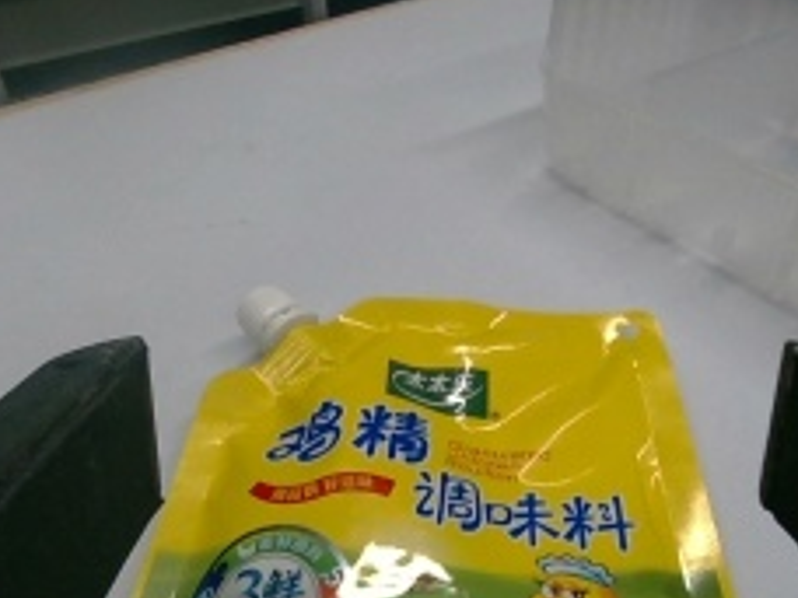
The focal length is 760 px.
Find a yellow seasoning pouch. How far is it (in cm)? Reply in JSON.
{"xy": [435, 582], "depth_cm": 18.3}
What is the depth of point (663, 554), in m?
0.202
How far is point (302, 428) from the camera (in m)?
0.220
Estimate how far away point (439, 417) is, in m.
0.226
